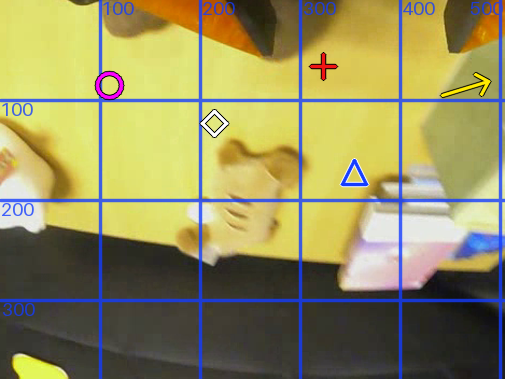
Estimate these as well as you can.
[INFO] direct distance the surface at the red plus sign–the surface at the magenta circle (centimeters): 26
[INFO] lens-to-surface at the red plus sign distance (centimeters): 36
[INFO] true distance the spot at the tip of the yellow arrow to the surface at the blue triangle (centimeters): 25
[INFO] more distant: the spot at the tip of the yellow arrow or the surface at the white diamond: surface at the white diamond
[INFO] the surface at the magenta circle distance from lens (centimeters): 39
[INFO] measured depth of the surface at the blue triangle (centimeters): 49
